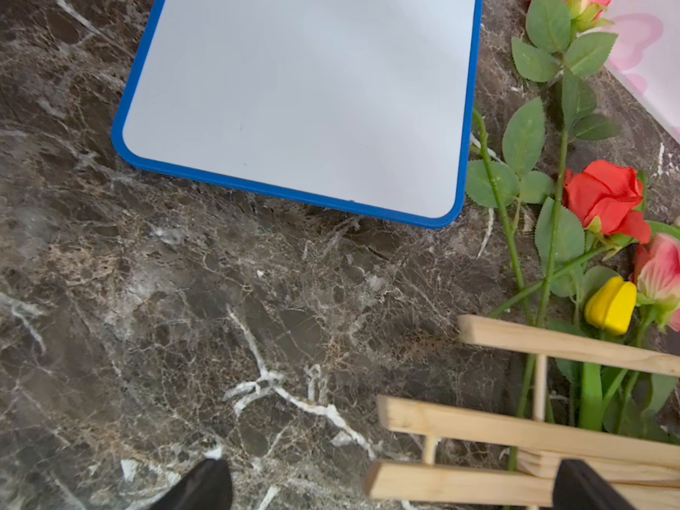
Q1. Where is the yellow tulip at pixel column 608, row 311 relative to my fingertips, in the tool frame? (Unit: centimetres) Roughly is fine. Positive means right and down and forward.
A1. [17, 8, 19]

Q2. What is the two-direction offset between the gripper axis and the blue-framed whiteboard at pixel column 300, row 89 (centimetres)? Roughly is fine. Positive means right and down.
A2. [-6, -7]

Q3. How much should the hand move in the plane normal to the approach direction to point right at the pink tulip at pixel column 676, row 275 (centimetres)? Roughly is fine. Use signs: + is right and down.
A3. [25, 7]

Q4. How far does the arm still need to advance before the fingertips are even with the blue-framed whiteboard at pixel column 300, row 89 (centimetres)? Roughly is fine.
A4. 20

